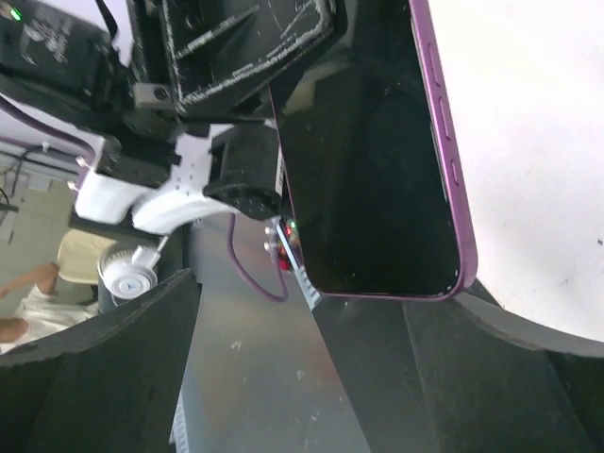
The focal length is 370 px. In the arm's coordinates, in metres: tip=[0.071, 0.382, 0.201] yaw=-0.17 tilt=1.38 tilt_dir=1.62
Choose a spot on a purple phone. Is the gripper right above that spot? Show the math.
Purple phone: at (376, 186)
Spot straight below the gripper: (501, 321)
Gap right in the picture ≈ 0.052 m, ignoring height (the point only appears left of the landing spot because of the viewpoint)
Gap up in the picture ≈ 0.013 m
Picture right, in the arm's axes = (cos(yaw), sin(yaw)) = (cos(-0.17), sin(-0.17)) = (0.986, -0.169)
Picture up, in the arm's axes = (-sin(yaw), cos(yaw)) = (0.169, 0.986)
Move = gap right × picture right + gap up × picture up = 0.052 × (0.986, -0.169) + 0.013 × (0.169, 0.986) = (0.053, 0.004) m
Goal = tip + move = (0.071, 0.382) + (0.053, 0.004) = (0.124, 0.386) m
Distance to move = √(0.053² + 0.004²) = 0.053 m
Lined up (within 0.02 m)? 0.053 ≥ 0.02, so no
